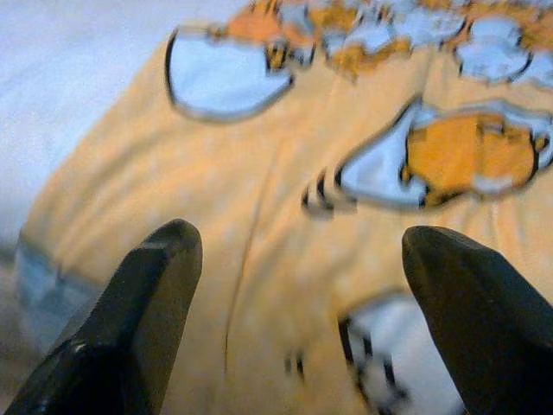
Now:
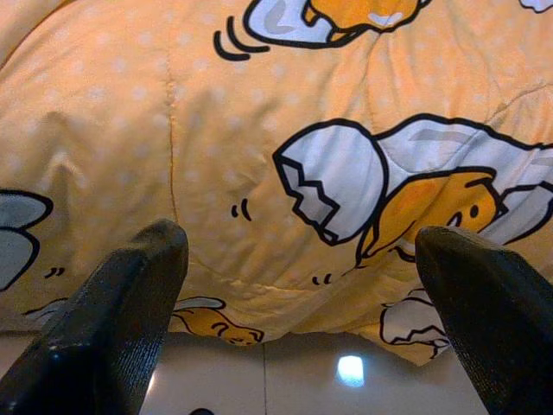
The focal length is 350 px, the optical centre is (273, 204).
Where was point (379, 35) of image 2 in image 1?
[481, 200]
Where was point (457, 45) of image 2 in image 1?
out of view
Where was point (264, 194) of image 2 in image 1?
[325, 359]
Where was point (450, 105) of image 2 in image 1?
out of view
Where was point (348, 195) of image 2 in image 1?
[427, 386]
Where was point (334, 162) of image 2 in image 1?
[413, 341]
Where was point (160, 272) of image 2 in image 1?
on the gripper
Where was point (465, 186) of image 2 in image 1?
out of view
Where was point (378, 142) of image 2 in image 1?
hidden
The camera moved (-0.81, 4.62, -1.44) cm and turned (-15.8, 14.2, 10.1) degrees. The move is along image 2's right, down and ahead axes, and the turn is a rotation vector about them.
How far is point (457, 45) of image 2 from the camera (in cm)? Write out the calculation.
Match in image 1: out of view, so can't triangulate
Estimated depth ≈ 33.0 cm
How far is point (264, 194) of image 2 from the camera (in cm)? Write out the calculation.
Match in image 1: (325, 359)
Lens distortion: small
Corrected for the turn = (325, 359) rotated by (15.8, -14.2, -10.1) degrees = (253, 250)
Disparity in y = 250 − 194 = 56 px
Pixels from centre = 250 − 204 = 46 px
Depth = (focal length × move down − pixels from centre × move ahead) ÷ disparity = (350 × 4.62 − 46 × (-1.44)) ÷ 56 = (1617 − (-66.24)) ÷ 56 = 1683.24 ÷ 56 = 30.1 cm
